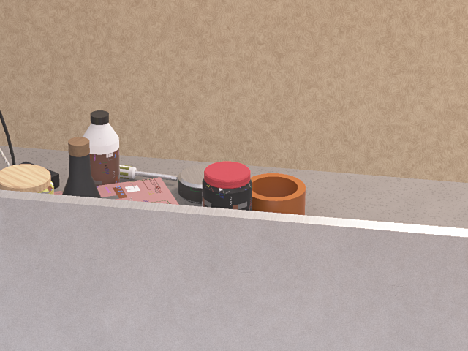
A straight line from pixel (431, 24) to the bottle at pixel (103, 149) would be 0.7 m long.
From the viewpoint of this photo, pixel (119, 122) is 2.9 m away.
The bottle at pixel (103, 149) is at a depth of 2.4 m.
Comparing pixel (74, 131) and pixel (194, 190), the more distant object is pixel (74, 131).
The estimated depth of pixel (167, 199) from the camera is 2.4 m.
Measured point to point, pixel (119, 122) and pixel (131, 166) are 0.4 m apart.
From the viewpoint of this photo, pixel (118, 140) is 2.4 m away.
